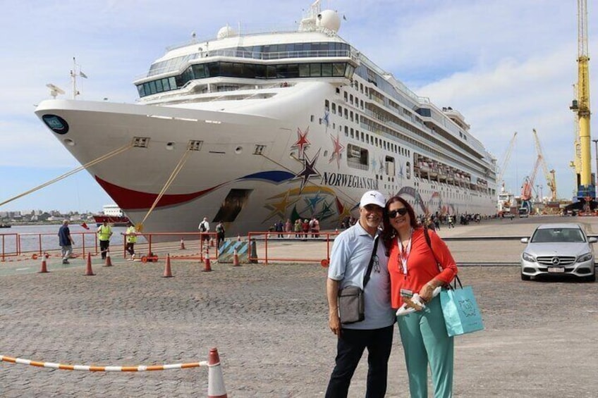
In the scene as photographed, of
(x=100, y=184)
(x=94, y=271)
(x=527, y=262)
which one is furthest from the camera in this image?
(x=100, y=184)

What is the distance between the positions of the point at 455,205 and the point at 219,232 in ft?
181

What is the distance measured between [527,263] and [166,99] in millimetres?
24069

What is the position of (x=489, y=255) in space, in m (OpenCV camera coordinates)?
(6.42, 1.91, 18.14)

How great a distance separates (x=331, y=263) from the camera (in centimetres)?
367

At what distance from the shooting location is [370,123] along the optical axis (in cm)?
4081

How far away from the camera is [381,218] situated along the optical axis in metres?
3.78

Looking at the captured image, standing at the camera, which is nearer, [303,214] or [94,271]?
[94,271]

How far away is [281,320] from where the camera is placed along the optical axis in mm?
7984

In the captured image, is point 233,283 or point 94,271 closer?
point 233,283

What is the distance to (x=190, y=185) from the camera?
81.0 ft

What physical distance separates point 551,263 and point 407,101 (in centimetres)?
4512

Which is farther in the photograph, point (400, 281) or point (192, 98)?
point (192, 98)

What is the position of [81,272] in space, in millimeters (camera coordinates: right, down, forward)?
(-6205, 2092, 15305)

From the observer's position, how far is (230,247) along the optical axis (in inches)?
672

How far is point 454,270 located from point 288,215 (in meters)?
26.0

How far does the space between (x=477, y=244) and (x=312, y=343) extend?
1831 cm

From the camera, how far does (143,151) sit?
2273 centimetres

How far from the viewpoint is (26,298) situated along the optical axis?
420 inches

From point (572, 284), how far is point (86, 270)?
12230 mm

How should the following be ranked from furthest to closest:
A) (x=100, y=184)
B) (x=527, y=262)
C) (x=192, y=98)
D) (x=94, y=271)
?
(x=192, y=98), (x=100, y=184), (x=94, y=271), (x=527, y=262)

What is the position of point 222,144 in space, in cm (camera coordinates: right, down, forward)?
(-344, -244, 2412)

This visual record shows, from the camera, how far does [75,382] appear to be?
513 centimetres
